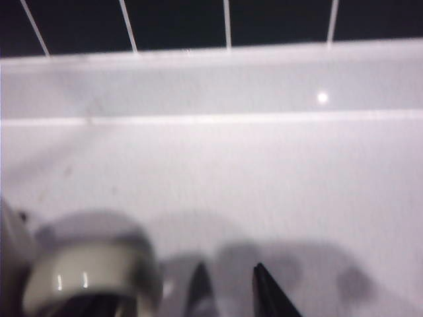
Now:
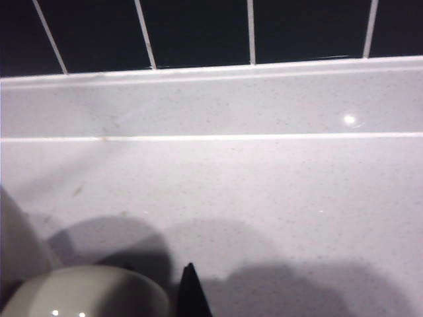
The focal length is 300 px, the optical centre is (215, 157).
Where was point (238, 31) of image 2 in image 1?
[214, 17]
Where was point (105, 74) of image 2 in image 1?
[88, 58]
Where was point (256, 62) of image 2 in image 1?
[231, 46]
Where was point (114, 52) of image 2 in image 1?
[96, 36]
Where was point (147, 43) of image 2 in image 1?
[128, 27]
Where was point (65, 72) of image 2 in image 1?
[48, 56]
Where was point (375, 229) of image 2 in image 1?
[333, 194]
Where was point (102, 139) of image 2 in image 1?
[87, 120]
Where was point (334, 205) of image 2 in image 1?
[299, 176]
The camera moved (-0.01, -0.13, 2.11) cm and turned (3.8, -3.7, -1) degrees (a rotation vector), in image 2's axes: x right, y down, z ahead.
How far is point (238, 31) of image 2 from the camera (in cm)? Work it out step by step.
Same point in image 1: (214, 17)
Lens distortion: small
With the camera's turn undone = (214, 17) rotated by (-3.8, 3.7, 1) degrees = (235, 40)
Parallax in y = 40 - 31 = 9 px, too small to triangulate
Depth ≈ 20.9 cm
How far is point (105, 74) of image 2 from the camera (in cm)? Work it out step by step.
Same point in image 1: (88, 58)
Lens distortion: small
With the camera's turn undone = (88, 58) rotated by (-3.8, 3.7, 1) degrees = (114, 80)
Parallax in x = 114 - 105 = 9 px, too small to triangulate
Depth ≈ 24.1 cm
